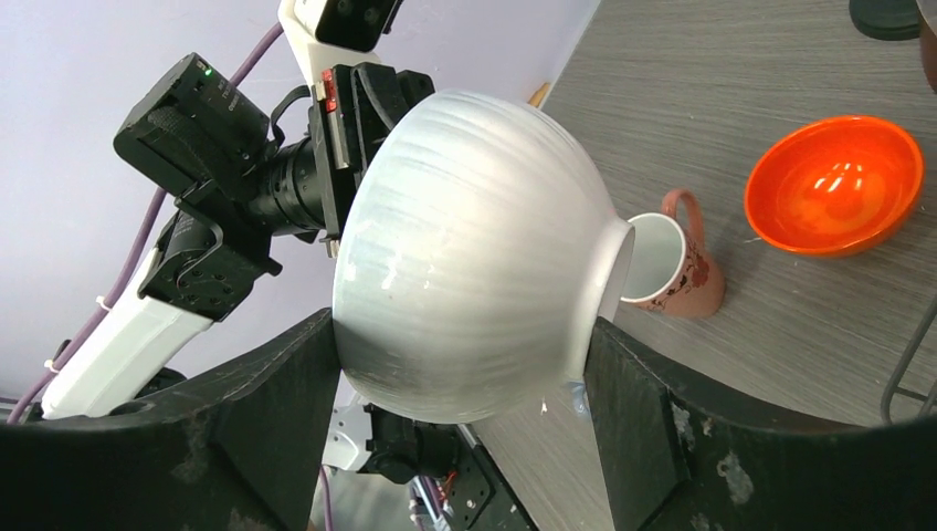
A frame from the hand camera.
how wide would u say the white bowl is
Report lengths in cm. 8
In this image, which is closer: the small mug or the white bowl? white bowl
